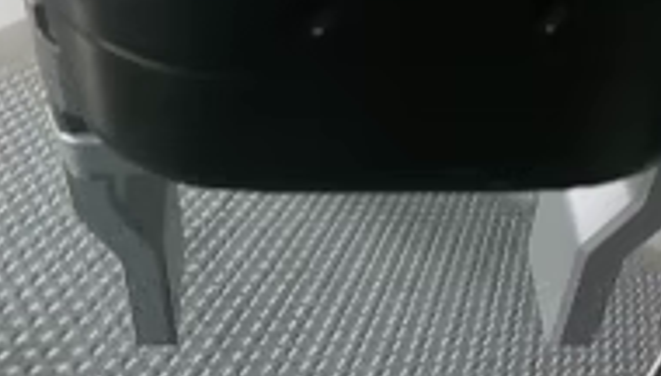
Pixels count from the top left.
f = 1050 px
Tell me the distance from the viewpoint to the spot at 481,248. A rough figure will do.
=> Around 90cm
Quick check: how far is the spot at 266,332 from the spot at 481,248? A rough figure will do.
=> Around 29cm
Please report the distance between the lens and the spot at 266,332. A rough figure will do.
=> Around 67cm
